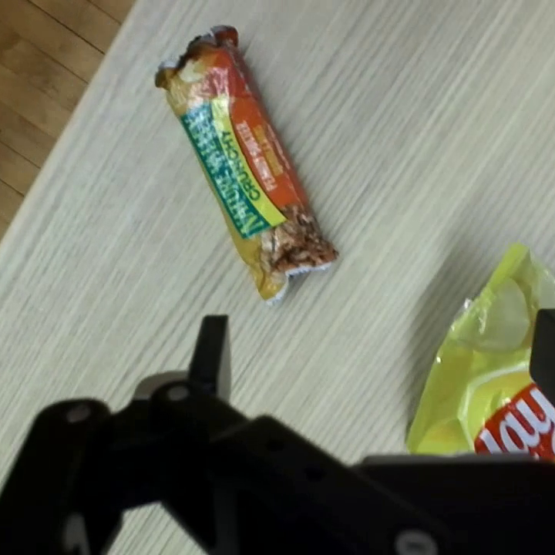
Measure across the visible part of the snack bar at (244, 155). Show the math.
True size ≈ 12.2 cm
Edges: (189, 43), (302, 273)
Size in pixels = √((302 - 189)² + (273 - 43)²) = 256 px
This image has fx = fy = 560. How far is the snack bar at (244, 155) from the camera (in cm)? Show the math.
Distance = focal length × true size / size in pixels = 560 × 12.2 / 256 = 26.7 cm
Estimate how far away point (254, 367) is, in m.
0.310
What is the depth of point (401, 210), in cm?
29.6
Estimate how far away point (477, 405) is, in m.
0.263
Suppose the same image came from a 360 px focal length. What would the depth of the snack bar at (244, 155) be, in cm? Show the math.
Distance = focal length × true size / size in pixels = 360 × 12.2 / 256 = 17.2 cm
